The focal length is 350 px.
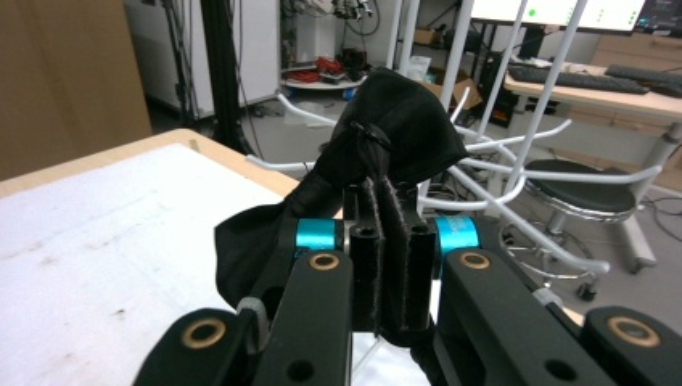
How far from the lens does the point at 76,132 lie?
162.7cm

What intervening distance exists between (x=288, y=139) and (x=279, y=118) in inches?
14.00

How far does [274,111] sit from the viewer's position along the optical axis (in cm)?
255.8

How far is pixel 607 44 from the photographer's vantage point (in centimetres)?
175.6

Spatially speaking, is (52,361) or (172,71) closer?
(52,361)

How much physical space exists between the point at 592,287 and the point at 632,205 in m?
0.37

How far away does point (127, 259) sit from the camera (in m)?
0.39

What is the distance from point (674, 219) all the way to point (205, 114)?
2.41 metres

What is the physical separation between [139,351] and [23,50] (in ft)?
5.54

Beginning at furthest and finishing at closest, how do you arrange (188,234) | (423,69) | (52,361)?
(423,69) > (188,234) > (52,361)

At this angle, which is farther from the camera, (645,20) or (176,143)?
(645,20)

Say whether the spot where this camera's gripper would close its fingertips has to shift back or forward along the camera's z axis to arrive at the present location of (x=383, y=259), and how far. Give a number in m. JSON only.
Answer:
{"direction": "back", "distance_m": 0.027}

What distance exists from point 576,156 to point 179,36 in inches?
69.34

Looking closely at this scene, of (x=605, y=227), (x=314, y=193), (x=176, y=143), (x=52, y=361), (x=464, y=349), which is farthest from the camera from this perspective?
(x=605, y=227)

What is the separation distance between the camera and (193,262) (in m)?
0.40

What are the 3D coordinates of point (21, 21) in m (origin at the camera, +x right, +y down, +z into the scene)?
(-1.237, -0.663, 1.353)

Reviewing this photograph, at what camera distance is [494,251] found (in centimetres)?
7.9

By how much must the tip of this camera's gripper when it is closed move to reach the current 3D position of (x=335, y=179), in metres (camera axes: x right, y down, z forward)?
(-0.011, -0.011, 0.009)

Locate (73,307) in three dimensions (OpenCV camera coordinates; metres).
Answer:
(-0.258, 0.111, 0.335)

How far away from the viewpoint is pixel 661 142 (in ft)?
4.50

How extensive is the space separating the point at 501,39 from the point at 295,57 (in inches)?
62.25

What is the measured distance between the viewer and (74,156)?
1.66 m

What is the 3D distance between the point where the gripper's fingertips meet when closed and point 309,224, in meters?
0.03

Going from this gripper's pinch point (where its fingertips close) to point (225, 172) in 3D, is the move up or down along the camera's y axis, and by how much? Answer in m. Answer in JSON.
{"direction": "up", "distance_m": 0.038}

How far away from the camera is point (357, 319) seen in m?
0.08

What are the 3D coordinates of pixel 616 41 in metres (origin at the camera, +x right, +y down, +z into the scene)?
(1.379, -0.757, 1.732)

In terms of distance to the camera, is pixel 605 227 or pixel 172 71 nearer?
pixel 605 227
